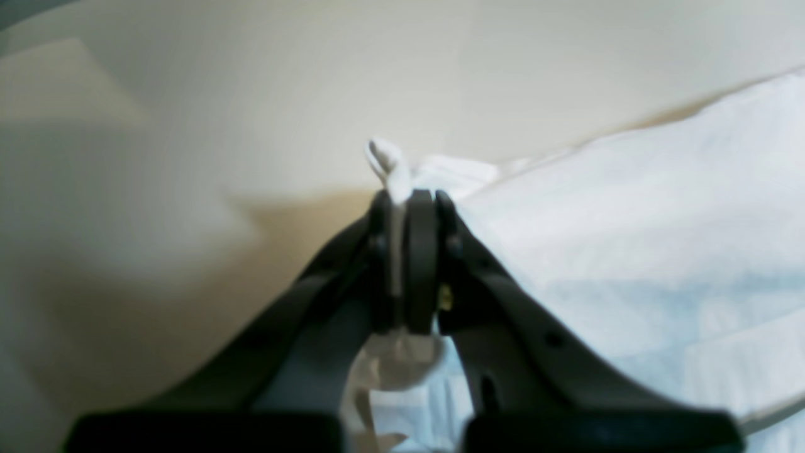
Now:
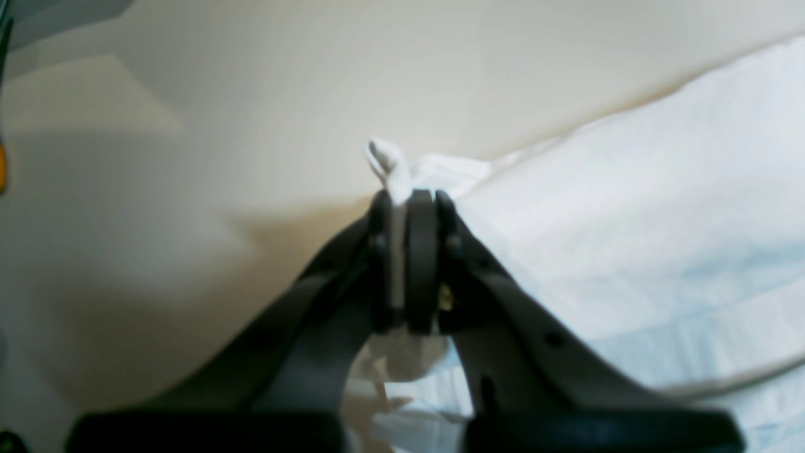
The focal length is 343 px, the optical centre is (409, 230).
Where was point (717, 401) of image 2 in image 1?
hidden
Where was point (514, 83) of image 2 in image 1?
[524, 87]
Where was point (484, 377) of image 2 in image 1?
on the gripper
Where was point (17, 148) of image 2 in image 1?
out of view
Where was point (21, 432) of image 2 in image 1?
out of view
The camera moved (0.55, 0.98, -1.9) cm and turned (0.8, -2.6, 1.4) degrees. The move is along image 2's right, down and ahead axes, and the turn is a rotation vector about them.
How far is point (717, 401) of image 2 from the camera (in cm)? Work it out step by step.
In image 1: hidden, so can't triangulate
Depth by eye ≈ 15.4 cm
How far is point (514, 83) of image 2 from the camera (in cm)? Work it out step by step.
In image 1: (524, 87)
Lens distortion: small
With the camera's turn undone = (524, 87) rotated by (-0.8, 2.6, -1.4) degrees = (537, 87)
Shift in x = 537 - 514 = 23 px
Pixels from centre = 537 - 409 = 128 px
Depth = (focal length · move right - pixels from centre · move ahead) / shift = (343 · 0.55 - 128 · (-1.9)) / 23 = (188.65 - (-243.2)) / 23 = 431.85 / 23 = 18.8 cm
